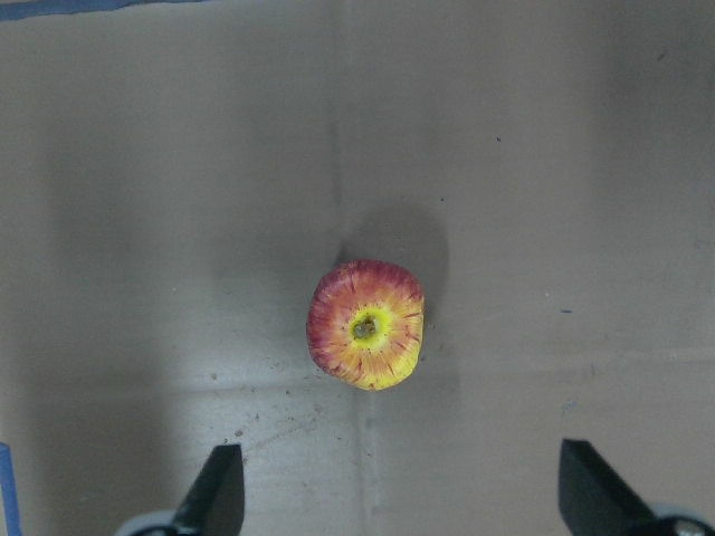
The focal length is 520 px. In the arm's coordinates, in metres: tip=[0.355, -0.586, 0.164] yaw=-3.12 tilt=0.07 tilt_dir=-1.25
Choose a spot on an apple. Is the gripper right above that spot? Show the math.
Apple: at (365, 315)
Spot straight below the gripper: (389, 377)
Gap right in the picture ≈ -0.011 m
Gap up in the picture ≈ 0.031 m
Picture right, in the arm's axes = (cos(yaw), sin(yaw)) = (cos(-3.12), sin(-3.12)) = (-1.000, -0.022)
Picture up, in the arm's axes = (-sin(yaw), cos(yaw)) = (0.022, -1.000)
Move = gap right · picture right + gap up · picture up = -0.011 · (-1.000, -0.022) + 0.031 · (0.022, -1.000) = (0.012, -0.031) m
Goal = tip + move = (0.355, -0.586) + (0.012, -0.031) = (0.367, -0.617) m
Distance to move = √(0.012² + (-0.031)²) = 0.033 m
Lined up (within 0.02 m)? 0.033 ≥ 0.02, so no
